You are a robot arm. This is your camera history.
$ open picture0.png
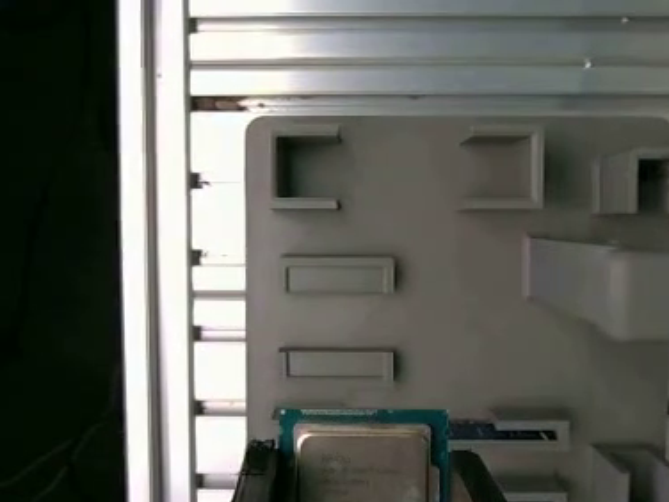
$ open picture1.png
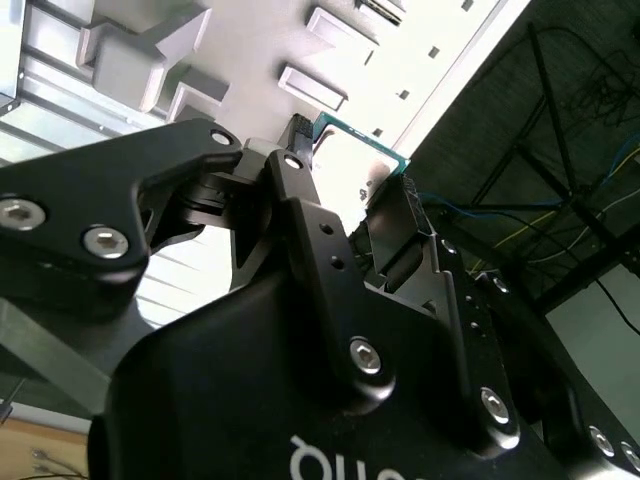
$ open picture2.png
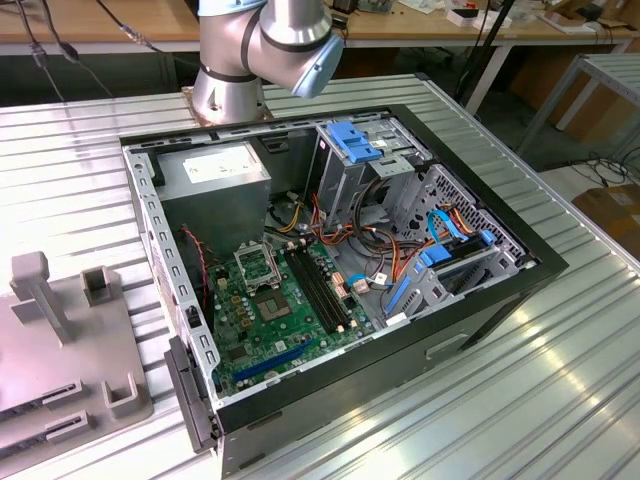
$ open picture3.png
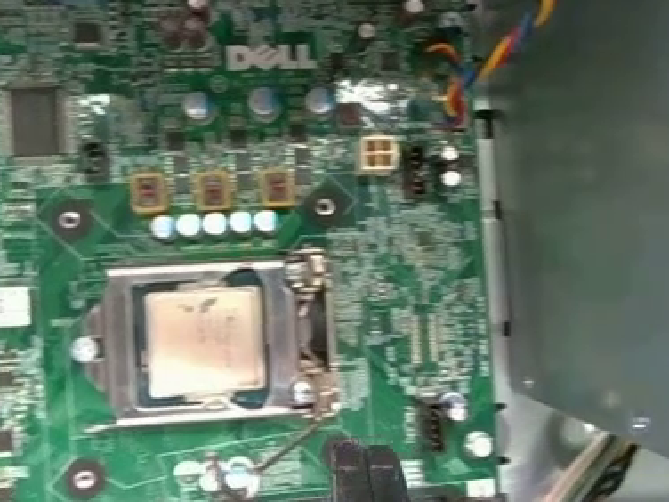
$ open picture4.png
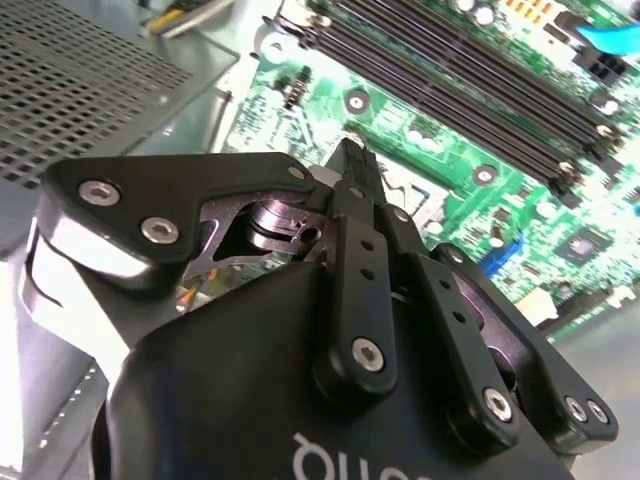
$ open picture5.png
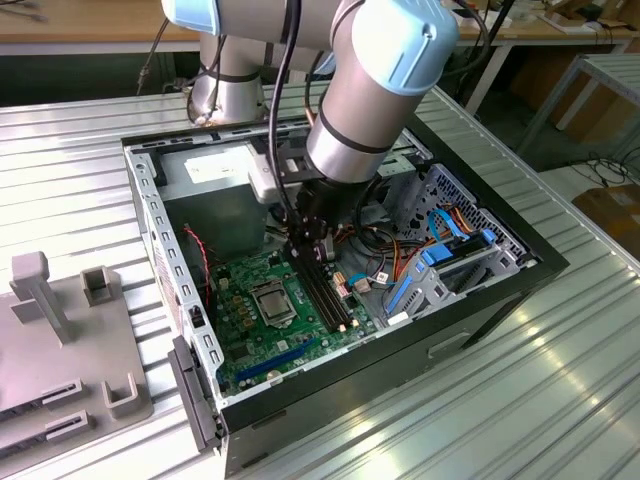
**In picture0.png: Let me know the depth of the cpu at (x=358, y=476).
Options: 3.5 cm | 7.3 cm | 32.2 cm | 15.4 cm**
15.4 cm

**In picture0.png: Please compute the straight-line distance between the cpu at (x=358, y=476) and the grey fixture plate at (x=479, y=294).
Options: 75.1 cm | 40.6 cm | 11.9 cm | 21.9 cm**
21.9 cm

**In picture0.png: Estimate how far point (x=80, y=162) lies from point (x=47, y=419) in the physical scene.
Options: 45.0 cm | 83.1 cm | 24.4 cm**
45.0 cm

